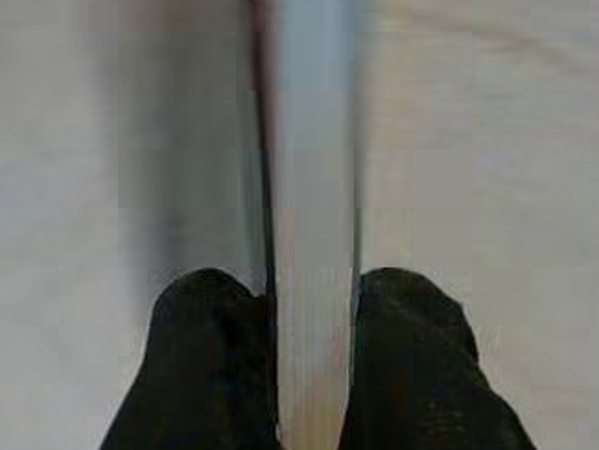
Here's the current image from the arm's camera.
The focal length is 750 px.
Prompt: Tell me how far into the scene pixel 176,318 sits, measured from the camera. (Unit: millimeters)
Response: 78 mm

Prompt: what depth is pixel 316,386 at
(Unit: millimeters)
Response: 72 mm

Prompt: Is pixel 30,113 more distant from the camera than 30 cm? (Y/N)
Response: Y

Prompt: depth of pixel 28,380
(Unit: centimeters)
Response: 32.4 cm

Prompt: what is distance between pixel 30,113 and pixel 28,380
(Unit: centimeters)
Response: 22.9 cm

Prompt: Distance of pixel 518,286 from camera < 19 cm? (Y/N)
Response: N

